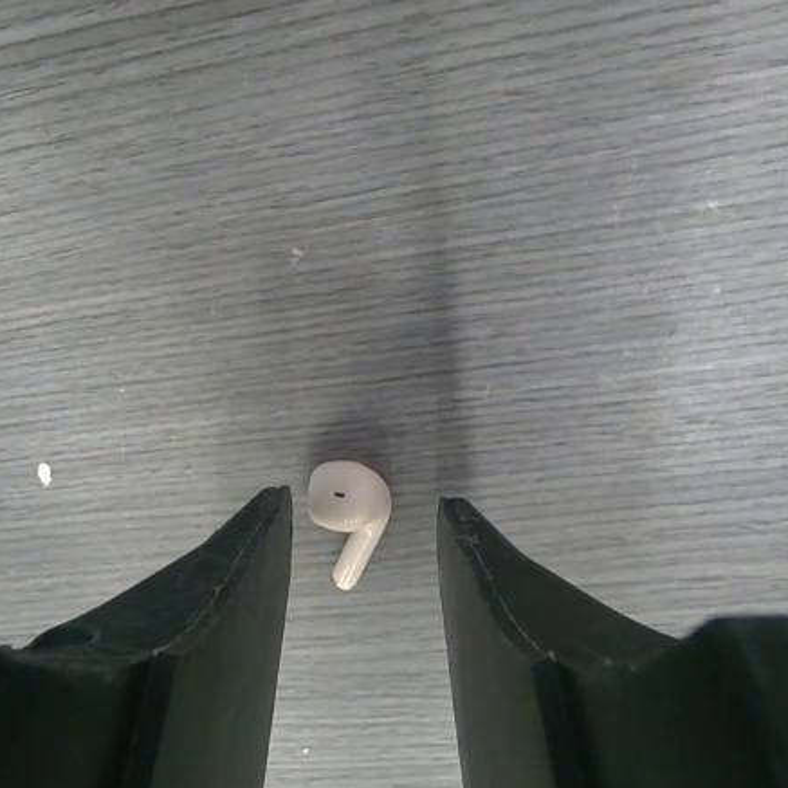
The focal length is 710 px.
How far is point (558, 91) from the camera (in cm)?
12.9
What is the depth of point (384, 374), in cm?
14.9
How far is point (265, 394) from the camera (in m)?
0.154
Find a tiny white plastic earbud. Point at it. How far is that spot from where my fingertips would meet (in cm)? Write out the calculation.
Where the fingertips would meet: at (360, 517), depth ≈ 14.9 cm
Tiny white plastic earbud: at (348, 496), depth ≈ 14.8 cm
Forward = object depth - fingertip depth = 14.8 - 14.9 = -0.1 cm
Right of the fingertips ≈ -0.2 cm
Down from the fingertips ≈ -0.4 cm
Distance = √(forward² + right² + down²) = √((-0.1)² + (-0.2)² + (-0.4)²) = 0.5 cm
